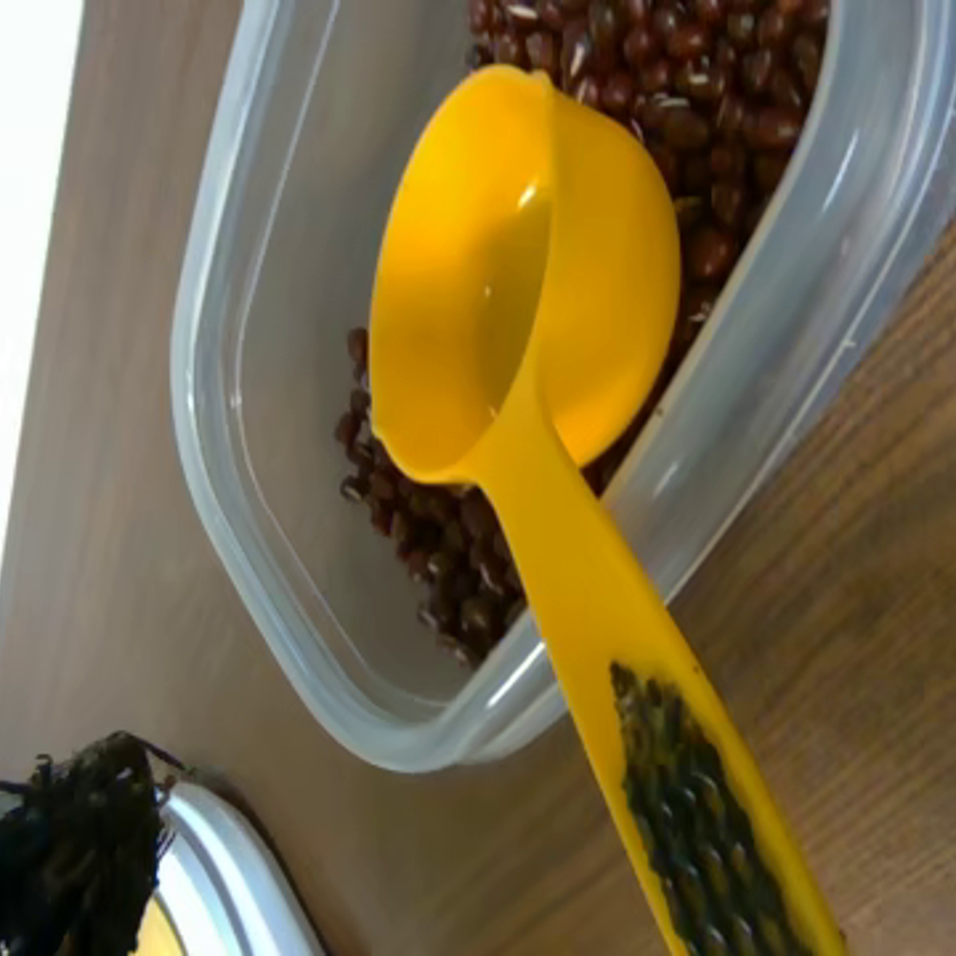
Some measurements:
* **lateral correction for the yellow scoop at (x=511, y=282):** left
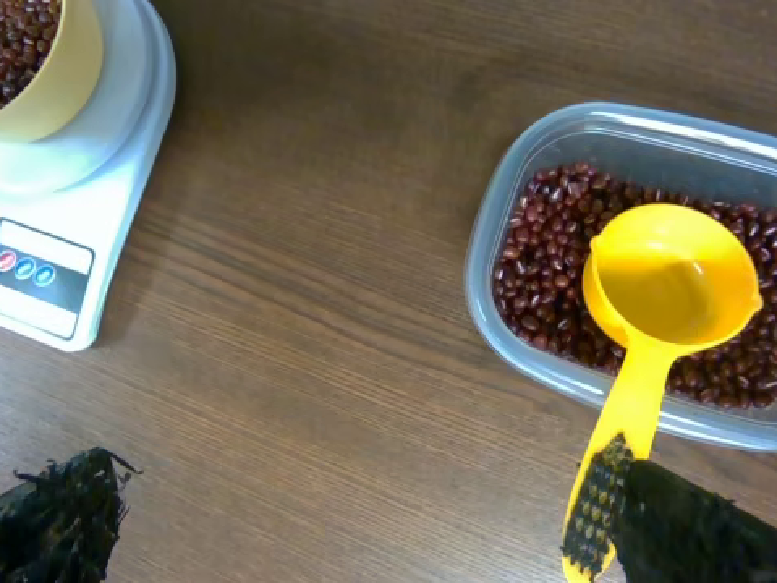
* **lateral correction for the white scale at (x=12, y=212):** left
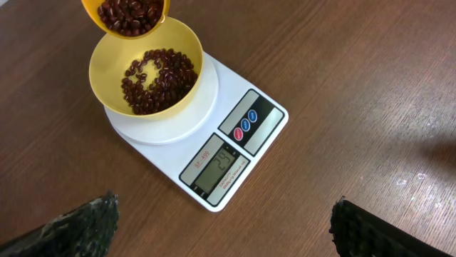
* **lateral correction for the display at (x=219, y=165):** left
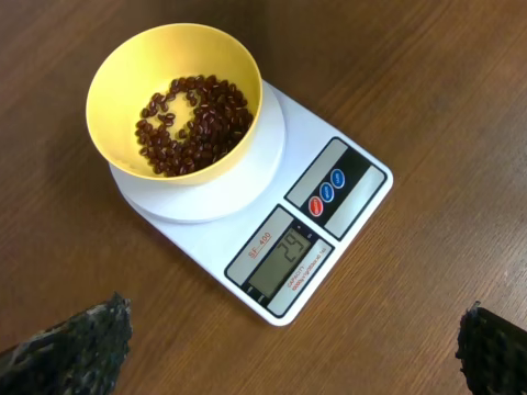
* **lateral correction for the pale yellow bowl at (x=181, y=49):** left
